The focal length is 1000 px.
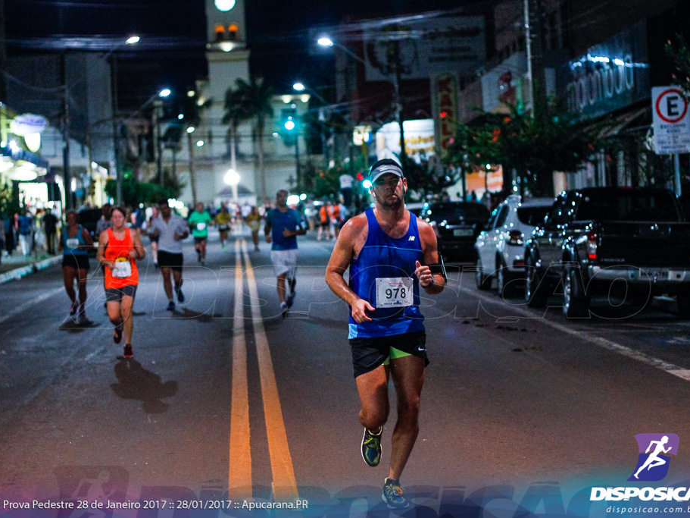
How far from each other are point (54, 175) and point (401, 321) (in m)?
41.5

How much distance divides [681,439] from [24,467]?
178 inches

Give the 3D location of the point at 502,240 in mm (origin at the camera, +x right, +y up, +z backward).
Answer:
(2933, 338, -18678)

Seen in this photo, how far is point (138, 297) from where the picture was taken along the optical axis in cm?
2006

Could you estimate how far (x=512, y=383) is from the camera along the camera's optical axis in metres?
9.61

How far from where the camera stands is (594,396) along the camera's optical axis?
885cm

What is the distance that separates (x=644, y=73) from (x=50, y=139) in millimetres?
40199

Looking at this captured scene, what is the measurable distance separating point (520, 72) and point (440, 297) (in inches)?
797

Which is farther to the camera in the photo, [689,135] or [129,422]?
[689,135]

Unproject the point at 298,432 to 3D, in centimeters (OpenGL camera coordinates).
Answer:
(-35, -131, -761)

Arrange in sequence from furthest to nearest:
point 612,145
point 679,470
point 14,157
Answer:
point 14,157, point 612,145, point 679,470

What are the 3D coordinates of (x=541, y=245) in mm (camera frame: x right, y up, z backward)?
(3222, 223, -16411)

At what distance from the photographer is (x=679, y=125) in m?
17.1

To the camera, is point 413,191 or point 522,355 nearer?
point 522,355

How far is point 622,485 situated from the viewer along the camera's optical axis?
593 centimetres

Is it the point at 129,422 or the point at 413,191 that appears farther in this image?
the point at 413,191

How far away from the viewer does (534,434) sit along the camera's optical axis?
735cm

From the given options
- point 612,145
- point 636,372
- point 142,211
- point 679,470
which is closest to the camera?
point 679,470

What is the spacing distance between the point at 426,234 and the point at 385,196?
0.41m

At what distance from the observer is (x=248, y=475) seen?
6381 mm

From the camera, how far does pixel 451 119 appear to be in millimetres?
32207

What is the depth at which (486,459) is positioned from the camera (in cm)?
661

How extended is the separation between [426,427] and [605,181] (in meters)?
27.0
